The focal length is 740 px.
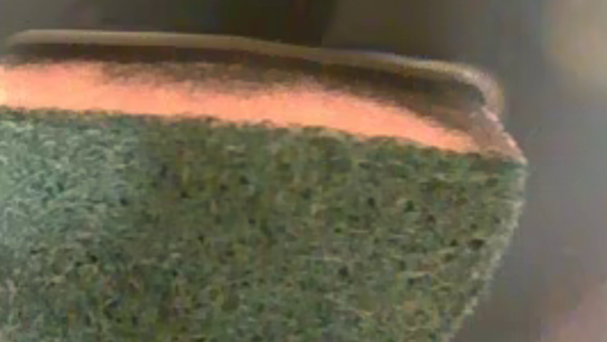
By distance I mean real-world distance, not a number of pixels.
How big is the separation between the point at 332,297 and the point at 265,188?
0.55 inches

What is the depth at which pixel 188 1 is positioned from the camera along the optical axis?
83mm

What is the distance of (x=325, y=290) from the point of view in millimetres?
78

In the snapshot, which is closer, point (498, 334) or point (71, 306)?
point (71, 306)

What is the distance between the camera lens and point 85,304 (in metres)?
0.08

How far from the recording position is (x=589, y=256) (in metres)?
0.10

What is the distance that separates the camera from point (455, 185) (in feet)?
0.25

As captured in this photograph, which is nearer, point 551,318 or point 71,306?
point 71,306

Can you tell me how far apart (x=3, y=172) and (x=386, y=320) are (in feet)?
0.14

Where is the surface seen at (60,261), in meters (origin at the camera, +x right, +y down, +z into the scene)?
(-0.025, 0.009, 0.074)

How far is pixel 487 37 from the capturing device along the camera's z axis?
89 mm

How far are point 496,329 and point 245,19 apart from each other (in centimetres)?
5.2

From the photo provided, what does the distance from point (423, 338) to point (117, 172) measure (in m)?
0.04

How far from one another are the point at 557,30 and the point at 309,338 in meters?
0.04

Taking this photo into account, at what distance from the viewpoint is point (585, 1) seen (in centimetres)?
8.9

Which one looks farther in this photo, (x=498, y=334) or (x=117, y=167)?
(x=498, y=334)

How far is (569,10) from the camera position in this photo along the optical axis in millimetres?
89

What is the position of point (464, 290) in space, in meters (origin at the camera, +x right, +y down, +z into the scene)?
(0.016, 0.012, 0.079)

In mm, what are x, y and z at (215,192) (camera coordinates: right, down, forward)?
(-9, 2, 73)

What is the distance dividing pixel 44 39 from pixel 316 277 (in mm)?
41

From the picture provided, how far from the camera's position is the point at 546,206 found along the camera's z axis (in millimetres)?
97
